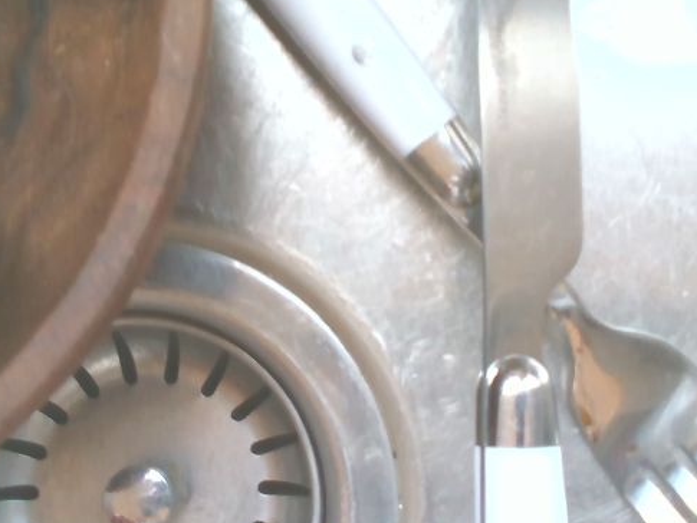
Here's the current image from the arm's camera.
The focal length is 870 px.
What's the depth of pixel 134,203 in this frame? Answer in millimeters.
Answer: 117 mm.
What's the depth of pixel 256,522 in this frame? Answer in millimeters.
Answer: 179 mm.
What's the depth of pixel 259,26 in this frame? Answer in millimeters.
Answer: 170 mm.
